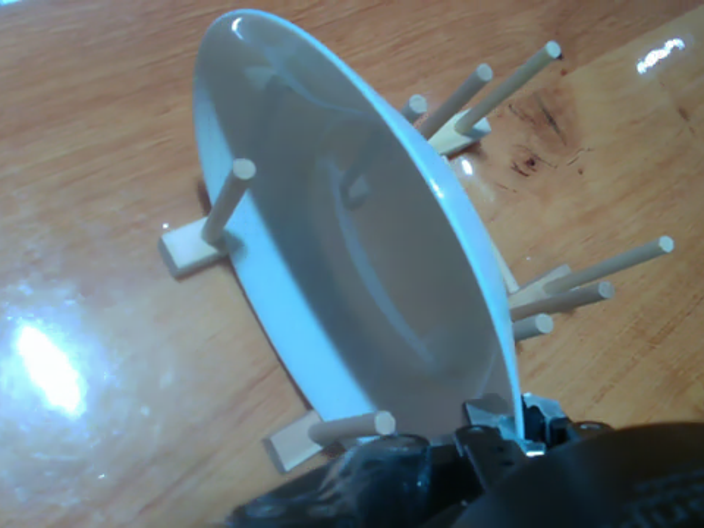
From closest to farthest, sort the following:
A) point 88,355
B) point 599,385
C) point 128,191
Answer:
point 88,355, point 128,191, point 599,385

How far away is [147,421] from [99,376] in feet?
0.103

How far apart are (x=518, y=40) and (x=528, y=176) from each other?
0.339 feet

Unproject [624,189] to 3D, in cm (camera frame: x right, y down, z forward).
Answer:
(19.4, -5.3, 46.3)

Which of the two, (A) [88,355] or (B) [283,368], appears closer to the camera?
(A) [88,355]

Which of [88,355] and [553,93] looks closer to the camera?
[88,355]

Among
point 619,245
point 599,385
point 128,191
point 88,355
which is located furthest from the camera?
point 619,245

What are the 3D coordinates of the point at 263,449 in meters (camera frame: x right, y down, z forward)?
(-0.045, 0.094, 0.341)

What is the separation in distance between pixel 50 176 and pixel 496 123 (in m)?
0.270

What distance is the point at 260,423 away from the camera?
343 millimetres

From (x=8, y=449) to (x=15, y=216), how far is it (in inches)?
4.29

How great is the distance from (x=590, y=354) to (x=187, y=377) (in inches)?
9.81

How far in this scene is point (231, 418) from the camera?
1.114 feet

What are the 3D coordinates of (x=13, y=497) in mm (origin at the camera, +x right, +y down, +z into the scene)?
(-148, 103, 302)

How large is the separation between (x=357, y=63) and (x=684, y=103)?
27.1 cm

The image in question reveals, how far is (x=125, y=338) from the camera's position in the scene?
0.334 metres

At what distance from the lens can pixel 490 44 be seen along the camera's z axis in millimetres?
457

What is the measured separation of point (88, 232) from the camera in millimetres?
341

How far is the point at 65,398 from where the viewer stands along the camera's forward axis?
319 millimetres

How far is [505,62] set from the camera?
1.501 ft

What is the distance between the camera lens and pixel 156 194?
0.357 meters

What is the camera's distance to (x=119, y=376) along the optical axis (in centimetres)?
32.8

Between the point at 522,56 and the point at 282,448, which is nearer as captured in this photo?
the point at 282,448
